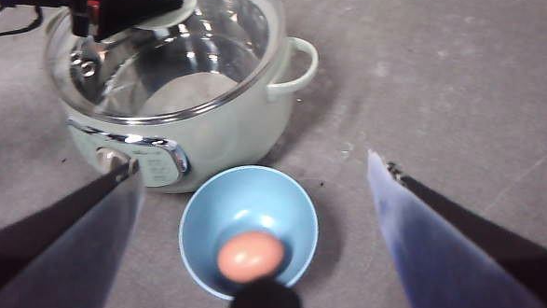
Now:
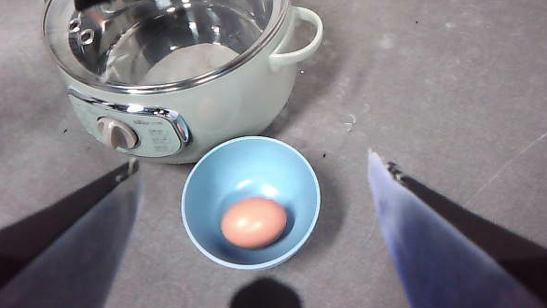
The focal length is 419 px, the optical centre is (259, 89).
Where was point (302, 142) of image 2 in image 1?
[299, 171]
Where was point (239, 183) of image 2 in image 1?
[237, 213]
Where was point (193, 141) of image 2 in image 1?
[191, 170]
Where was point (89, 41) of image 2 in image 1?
[91, 73]
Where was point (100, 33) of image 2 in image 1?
[99, 63]
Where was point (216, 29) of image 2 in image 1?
[214, 58]
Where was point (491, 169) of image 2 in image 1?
[487, 196]
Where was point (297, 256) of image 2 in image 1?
[297, 287]
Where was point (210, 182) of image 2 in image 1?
[208, 212]
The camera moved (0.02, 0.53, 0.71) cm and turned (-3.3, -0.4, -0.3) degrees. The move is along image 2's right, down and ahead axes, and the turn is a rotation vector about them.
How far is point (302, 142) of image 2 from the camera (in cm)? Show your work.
In image 1: (299, 171)
Lens distortion: small
Corrected for the turn = (299, 171) rotated by (3.3, 0.4, 0.3) degrees = (301, 146)
Parallax in y = 146 - 142 = 4 px, too small to triangulate
Depth by eye: about 45.7 cm
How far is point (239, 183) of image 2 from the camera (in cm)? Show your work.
In image 1: (237, 213)
Lens distortion: small
Corrected for the turn = (237, 213) rotated by (3.3, 0.4, 0.3) degrees = (240, 187)
Parallax in y = 187 - 183 = 4 px, too small to triangulate
Depth by eye: about 41.5 cm
